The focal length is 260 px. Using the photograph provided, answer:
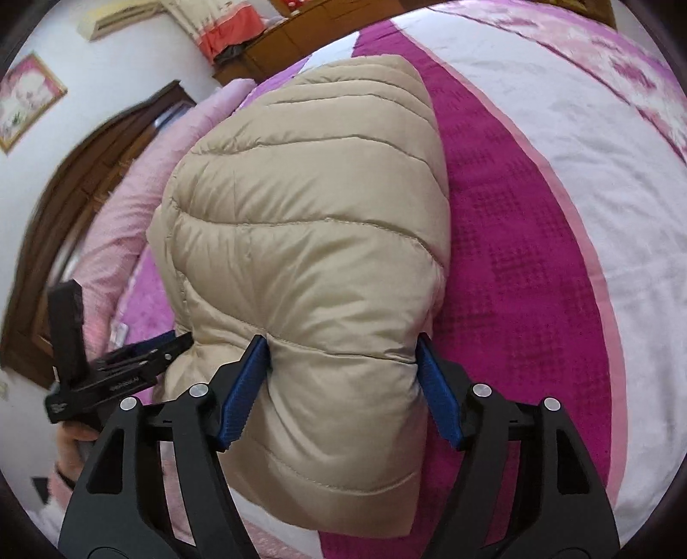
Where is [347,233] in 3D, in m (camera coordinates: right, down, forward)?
(0.003, -0.016, 0.103)

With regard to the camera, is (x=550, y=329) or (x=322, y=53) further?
(x=322, y=53)

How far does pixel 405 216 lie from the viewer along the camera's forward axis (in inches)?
4.25

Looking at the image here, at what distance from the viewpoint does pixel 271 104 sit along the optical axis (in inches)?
5.99

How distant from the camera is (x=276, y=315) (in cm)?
11.5

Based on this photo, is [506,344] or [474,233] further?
[474,233]

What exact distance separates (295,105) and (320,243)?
103 mm

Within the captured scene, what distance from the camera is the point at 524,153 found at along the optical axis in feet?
0.554

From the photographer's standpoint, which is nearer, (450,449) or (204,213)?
(450,449)

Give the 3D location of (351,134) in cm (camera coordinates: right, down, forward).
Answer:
(0.6, -7.1, 11.9)

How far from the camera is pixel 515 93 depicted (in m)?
0.201

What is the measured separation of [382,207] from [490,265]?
0.098 metres

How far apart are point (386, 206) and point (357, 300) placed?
4.2 cm

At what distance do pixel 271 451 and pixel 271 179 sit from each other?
129 millimetres

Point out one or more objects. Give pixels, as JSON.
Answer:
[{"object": "dark wooden headboard", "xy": [64, 224]}, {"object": "darker magenta band", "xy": [528, 267]}, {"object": "air conditioner", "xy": [125, 19]}]

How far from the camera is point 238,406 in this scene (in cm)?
7.5

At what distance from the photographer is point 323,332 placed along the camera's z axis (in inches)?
3.92

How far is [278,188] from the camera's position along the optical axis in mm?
117
